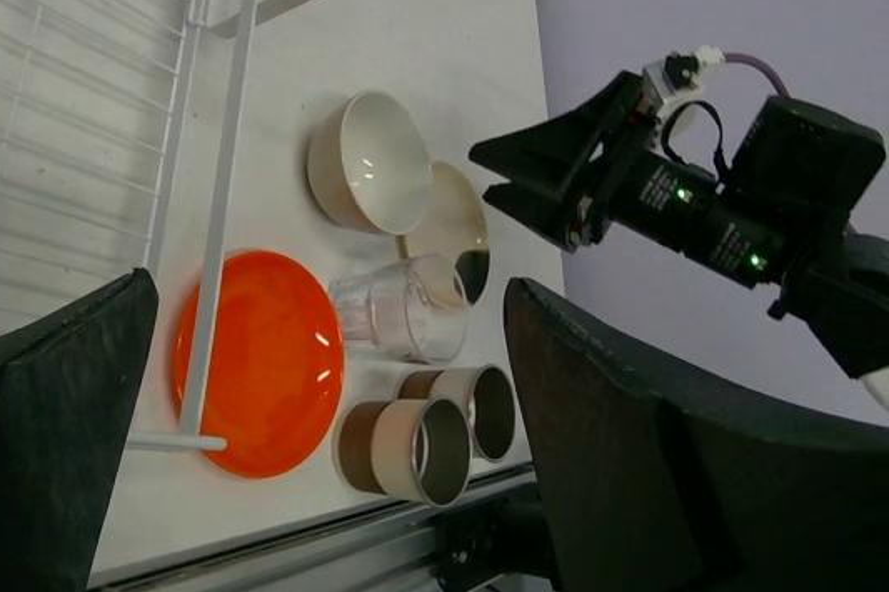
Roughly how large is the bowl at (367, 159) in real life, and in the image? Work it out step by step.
Actual span ~ 11.3 cm
Opposite edges: (369, 90), (369, 230)
Span in pixels = 230 - 90 = 140 px
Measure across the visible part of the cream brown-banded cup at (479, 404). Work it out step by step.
Actual span ~ 8.6 cm
Opposite edges: (433, 370), (513, 430)
Span in pixels = sqrt((513 - 433)**2 + (430 - 370)**2) = 100 px
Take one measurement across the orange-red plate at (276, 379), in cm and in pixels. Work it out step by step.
Actual span ~ 14.8 cm
Opposite edges: (262, 475), (291, 260)
Span in pixels = sqrt((291 - 262)**2 + (475 - 260)**2) = 217 px
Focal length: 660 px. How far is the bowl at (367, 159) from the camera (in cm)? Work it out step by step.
Distance from the camera = focal length * actual span / span in pixels = 660 * 11.3 / 140 = 53.3 cm
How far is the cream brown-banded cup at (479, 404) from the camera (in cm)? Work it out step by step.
Distance from the camera = focal length * actual span / span in pixels = 660 * 8.6 / 100 = 56.8 cm
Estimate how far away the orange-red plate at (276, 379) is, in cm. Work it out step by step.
Distance from the camera = focal length * actual span / span in pixels = 660 * 14.8 / 217 = 45.0 cm
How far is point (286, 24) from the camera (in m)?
0.545
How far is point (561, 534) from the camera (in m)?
0.110
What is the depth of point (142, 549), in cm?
37.6
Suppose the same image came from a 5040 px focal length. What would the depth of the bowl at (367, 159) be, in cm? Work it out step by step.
Distance from the camera = focal length * actual span / span in pixels = 5040 * 11.3 / 140 = 406.8 cm
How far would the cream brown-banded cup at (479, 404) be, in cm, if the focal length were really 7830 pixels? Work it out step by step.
Distance from the camera = focal length * actual span / span in pixels = 7830 * 8.6 / 100 = 673.4 cm
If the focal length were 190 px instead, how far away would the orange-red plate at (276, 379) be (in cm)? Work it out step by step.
Distance from the camera = focal length * actual span / span in pixels = 190 * 14.8 / 217 = 13.0 cm
